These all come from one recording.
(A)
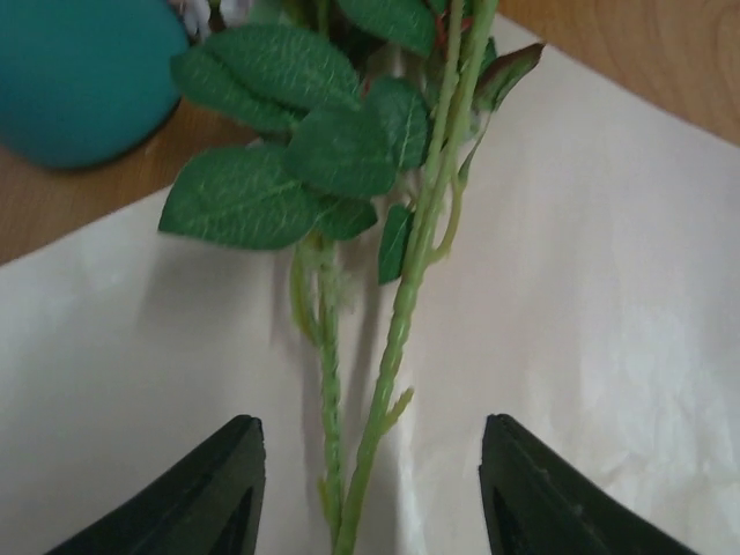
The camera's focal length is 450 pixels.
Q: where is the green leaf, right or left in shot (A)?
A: left
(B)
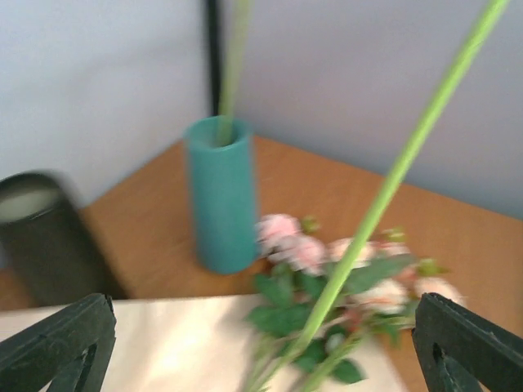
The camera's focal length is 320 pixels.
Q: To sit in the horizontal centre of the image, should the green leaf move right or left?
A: left
